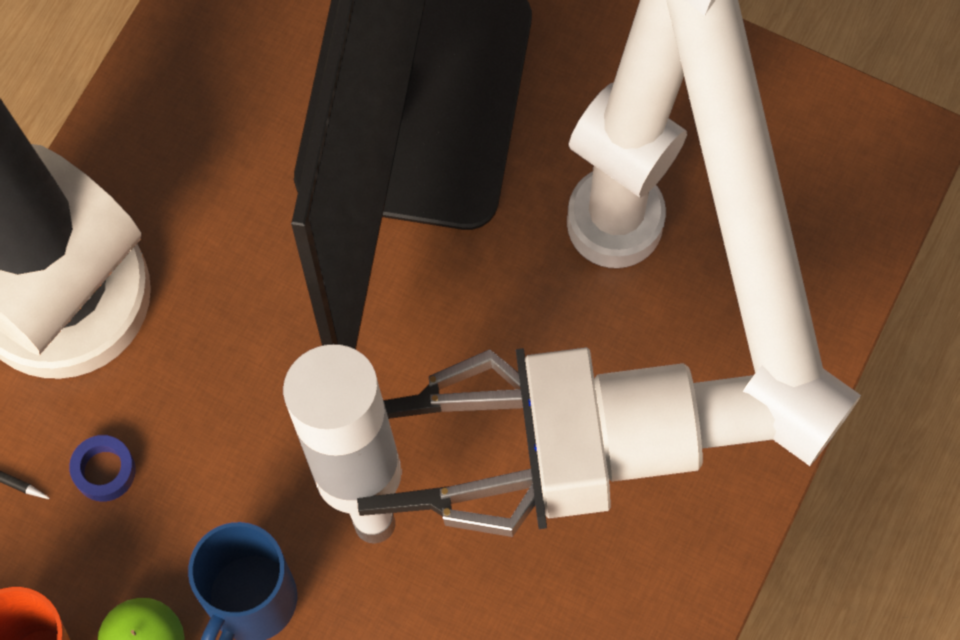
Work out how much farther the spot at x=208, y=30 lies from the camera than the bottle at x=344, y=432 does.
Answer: 1.4 ft
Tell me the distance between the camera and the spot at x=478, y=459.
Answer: 5.4 ft
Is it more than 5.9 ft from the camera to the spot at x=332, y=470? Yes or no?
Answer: no
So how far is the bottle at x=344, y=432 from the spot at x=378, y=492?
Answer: 0.4 ft
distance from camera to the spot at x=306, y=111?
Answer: 5.7 ft
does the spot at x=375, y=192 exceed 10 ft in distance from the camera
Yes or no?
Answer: no
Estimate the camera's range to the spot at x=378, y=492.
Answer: 4.6 ft
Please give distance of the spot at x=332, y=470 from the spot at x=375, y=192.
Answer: 0.8 ft
